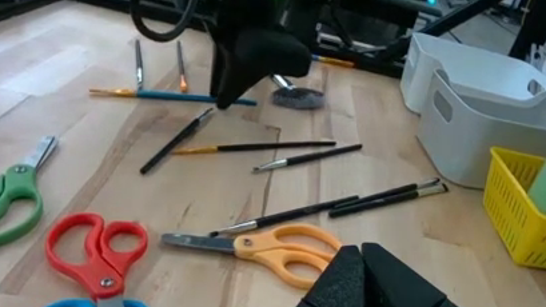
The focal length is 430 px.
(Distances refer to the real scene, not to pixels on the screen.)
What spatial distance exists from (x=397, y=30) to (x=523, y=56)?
485 mm

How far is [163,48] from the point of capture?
61.3 cm

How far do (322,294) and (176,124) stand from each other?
377mm

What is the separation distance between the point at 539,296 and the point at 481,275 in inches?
1.83

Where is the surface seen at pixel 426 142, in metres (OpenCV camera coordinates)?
(0.174, -0.013, 0.477)

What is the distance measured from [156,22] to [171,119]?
0.34 m

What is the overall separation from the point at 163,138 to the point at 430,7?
2.940ft

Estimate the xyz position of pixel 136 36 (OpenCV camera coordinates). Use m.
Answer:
(-0.186, -0.160, 0.633)

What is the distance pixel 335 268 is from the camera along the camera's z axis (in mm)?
87

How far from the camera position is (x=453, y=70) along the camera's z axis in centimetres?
64.3

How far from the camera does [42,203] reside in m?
0.29

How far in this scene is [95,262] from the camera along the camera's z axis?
0.25 metres

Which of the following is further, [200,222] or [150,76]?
[150,76]

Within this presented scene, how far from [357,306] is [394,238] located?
0.28m

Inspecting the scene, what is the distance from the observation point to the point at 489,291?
0.979ft

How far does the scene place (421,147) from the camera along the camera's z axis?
495 millimetres

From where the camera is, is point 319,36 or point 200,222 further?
point 319,36

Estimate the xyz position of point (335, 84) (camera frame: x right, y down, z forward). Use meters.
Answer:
(0.092, -0.099, 0.630)

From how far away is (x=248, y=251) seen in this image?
0.936 feet

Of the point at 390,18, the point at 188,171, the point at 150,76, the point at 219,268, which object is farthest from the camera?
the point at 390,18

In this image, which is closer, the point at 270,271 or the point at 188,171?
the point at 270,271

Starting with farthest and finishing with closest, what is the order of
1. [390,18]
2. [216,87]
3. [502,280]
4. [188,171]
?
1. [390,18]
2. [216,87]
3. [188,171]
4. [502,280]

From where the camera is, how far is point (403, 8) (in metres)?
1.09
